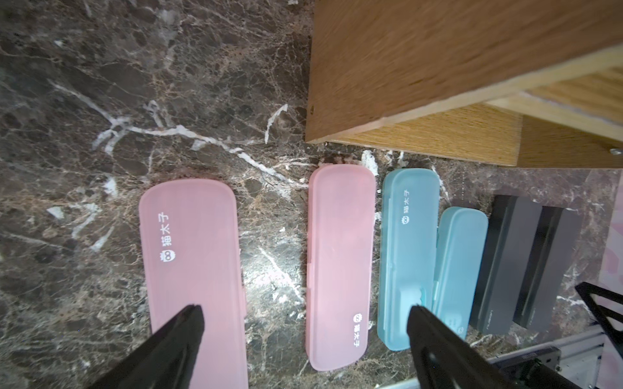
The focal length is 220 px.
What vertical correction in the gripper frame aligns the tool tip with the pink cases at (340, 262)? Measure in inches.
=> down 3.2 inches
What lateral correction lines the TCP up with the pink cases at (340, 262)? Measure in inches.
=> right 1.5 inches
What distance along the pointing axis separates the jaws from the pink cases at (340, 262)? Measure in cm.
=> 11.7 centimetres
